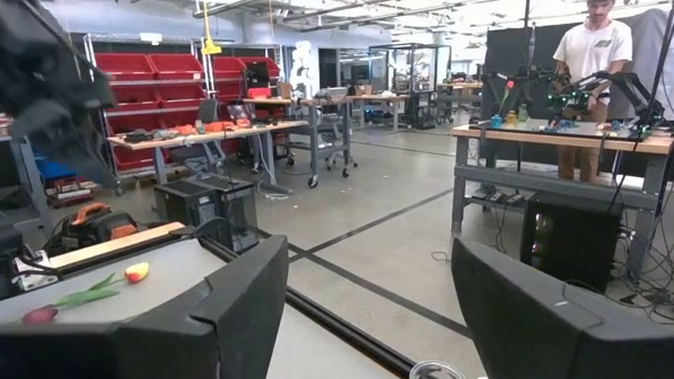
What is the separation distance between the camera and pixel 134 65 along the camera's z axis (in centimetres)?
377.5

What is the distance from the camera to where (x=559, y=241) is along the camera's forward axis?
2.114 meters

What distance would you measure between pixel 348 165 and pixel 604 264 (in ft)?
9.466

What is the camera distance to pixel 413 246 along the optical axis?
2.662m

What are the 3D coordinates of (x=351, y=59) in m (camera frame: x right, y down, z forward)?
(0.219, -1.954, 5.438)

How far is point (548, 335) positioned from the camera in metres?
0.066

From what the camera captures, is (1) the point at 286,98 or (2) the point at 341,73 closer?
(1) the point at 286,98

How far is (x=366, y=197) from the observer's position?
12.126ft

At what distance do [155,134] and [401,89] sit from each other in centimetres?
369.5

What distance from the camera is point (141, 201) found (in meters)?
3.475

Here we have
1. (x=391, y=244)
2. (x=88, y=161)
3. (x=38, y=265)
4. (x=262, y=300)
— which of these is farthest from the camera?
(x=391, y=244)

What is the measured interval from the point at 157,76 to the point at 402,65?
3379 millimetres

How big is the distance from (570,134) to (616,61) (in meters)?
0.981

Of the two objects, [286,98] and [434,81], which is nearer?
[286,98]

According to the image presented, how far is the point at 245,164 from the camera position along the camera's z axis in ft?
15.440

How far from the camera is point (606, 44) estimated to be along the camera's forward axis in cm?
257.8

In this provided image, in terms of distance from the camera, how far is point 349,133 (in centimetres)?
439.1

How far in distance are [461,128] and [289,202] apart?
1.803 meters

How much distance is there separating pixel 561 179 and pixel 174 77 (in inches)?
150.81

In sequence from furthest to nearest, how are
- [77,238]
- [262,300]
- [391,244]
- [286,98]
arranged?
1. [286,98]
2. [391,244]
3. [77,238]
4. [262,300]

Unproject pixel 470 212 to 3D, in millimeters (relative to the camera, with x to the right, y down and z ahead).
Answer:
(1144, 198, 3123)

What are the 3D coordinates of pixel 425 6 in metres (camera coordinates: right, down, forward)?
(1.247, -2.602, 5.112)

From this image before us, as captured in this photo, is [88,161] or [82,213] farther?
[82,213]
